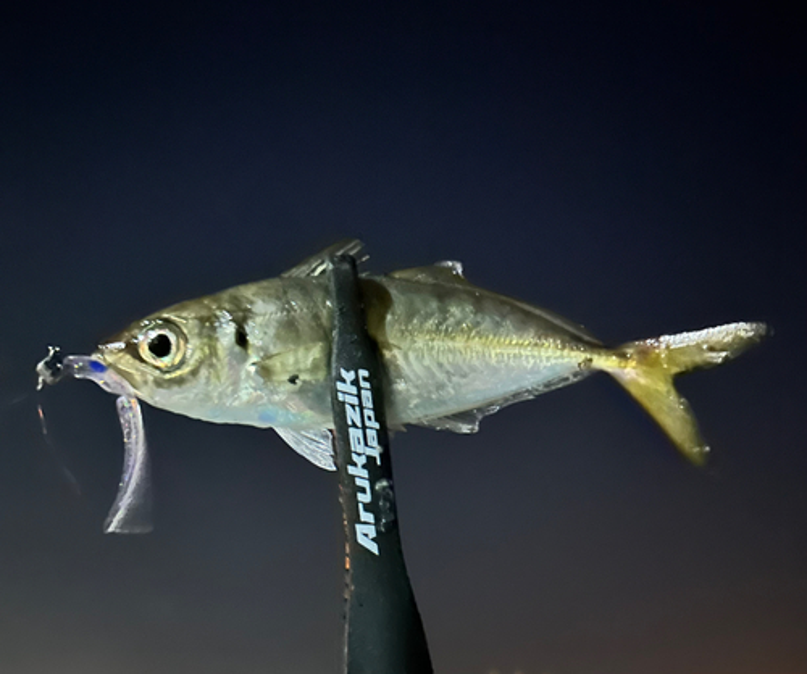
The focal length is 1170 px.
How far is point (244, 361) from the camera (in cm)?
22.9
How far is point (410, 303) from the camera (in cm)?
23.8
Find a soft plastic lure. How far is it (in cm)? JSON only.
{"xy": [133, 439], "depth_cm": 23.2}
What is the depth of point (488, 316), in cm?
24.1
